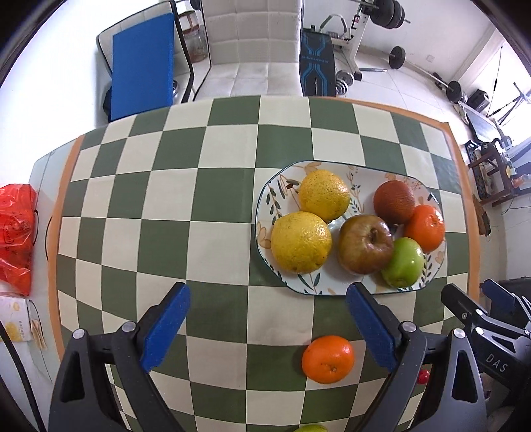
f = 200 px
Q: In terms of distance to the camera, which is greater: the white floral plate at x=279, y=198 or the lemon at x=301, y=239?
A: The white floral plate is further.
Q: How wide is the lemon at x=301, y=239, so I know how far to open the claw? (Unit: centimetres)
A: Somewhere near 5.6cm.
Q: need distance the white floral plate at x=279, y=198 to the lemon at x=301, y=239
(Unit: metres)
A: Estimated: 0.074m.
